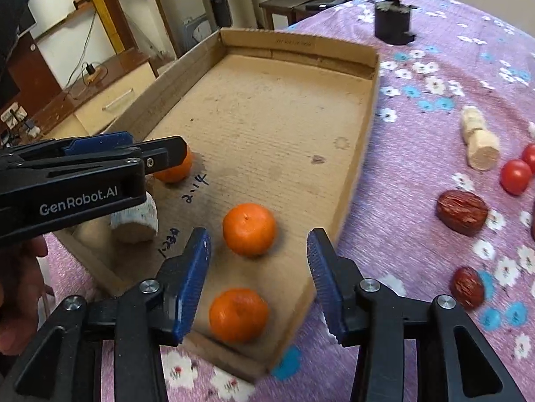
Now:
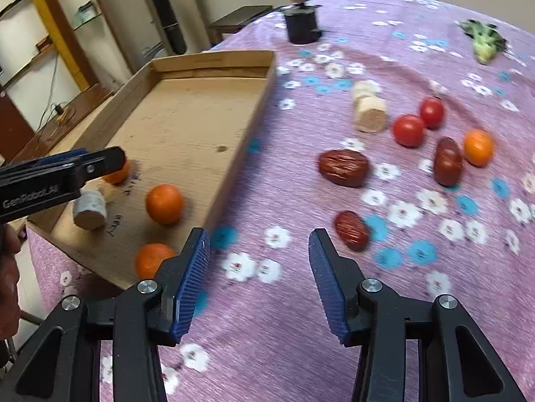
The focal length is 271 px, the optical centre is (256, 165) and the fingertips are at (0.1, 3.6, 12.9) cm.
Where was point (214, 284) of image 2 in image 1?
[310, 341]
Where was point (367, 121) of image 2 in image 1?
[480, 158]
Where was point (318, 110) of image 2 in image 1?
[424, 131]
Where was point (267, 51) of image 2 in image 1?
[365, 46]
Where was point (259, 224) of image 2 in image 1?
[370, 270]
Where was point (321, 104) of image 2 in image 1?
[426, 123]
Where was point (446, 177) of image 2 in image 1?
out of view
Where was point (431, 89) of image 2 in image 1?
[529, 131]
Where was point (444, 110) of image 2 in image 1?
out of view
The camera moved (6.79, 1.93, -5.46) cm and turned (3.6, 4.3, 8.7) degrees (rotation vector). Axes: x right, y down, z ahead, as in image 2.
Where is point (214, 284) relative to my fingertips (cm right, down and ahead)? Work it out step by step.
Match in image 1: (310, 341)
Lens distortion: too large to triangulate
Depth ≈ 18.0 cm
Right of the camera ≈ -3.0 cm
Down from the camera ≈ 8.6 cm
From the fingertips = (right, down, depth) - fingertips = (-3.0, 8.6, 18.0) - (0.1, 3.6, 12.9) = (-3.1, 5.0, 5.1) cm
Would the fingertips close on that exact spot? no
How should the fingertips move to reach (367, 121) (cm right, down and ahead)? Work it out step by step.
Match in image 1: (480, 158)
Lens distortion: too large to triangulate
Depth ≈ 23.8 cm
Right of the camera ≈ 10.5 cm
Down from the camera ≈ -4.1 cm
From the fingertips = (right, down, depth) - fingertips = (10.5, -4.1, 23.8) - (0.1, 3.6, 12.9) = (10.4, -7.7, 10.9) cm
Would the fingertips close on that exact spot? no
